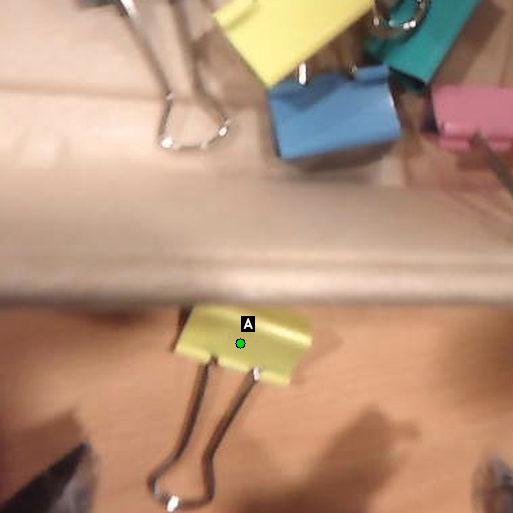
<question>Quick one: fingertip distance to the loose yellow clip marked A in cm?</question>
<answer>4.3 centimetres in a straight line.</answer>
